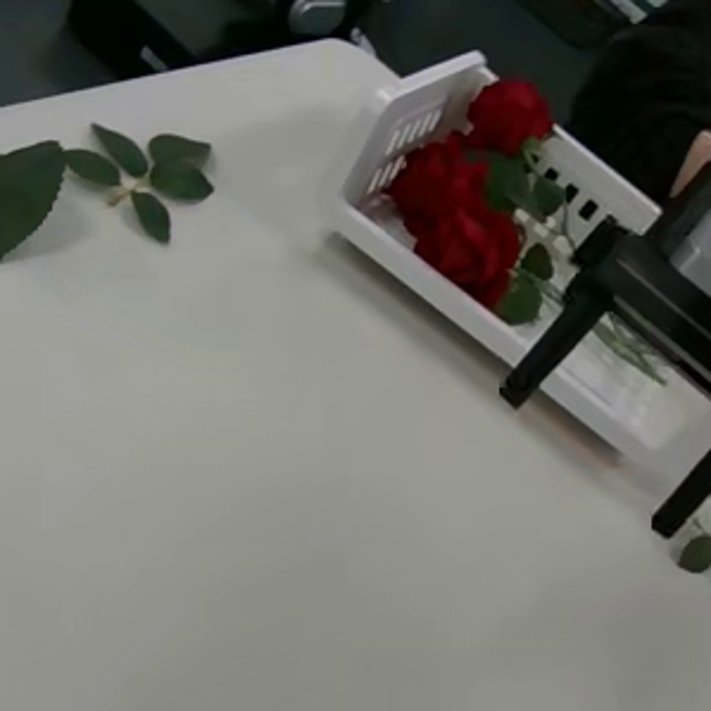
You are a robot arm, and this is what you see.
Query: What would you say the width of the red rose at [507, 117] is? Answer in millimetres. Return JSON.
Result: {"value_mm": 75}
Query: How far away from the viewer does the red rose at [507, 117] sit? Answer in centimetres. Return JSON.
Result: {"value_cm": 83.7}
